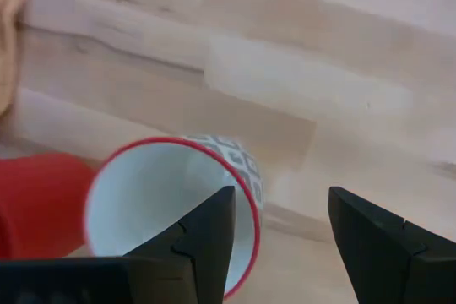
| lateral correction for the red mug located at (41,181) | Left |
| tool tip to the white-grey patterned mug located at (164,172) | 6.8 cm |
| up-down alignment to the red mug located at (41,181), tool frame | Down by 2.7 cm |
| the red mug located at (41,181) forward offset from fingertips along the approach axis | 6.7 cm |
